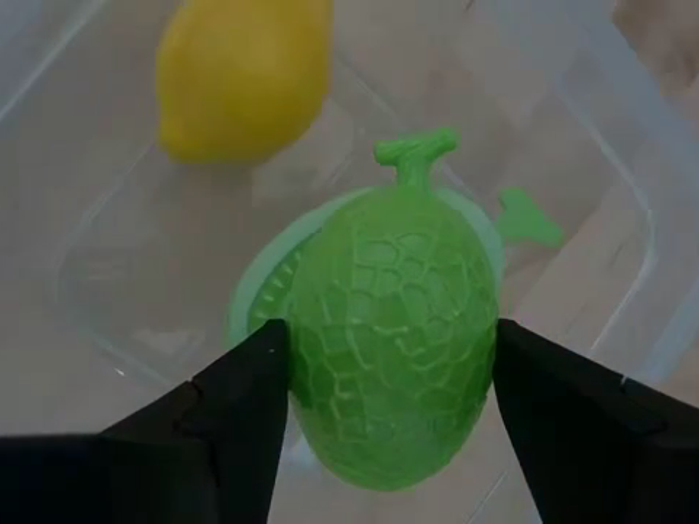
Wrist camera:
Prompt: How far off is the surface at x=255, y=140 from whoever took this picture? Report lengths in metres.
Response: Close to 0.125 m.

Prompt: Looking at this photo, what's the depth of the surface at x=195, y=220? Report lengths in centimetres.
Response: Looks like 15.2 cm.

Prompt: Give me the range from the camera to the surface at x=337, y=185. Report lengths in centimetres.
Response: That's 16.6 cm.

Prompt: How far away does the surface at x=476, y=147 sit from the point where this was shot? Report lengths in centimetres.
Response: About 18.2 cm.

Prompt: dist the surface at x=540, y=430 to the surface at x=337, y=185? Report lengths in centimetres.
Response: Around 10.8 cm.

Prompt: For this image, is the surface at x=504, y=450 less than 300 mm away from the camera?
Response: Yes.

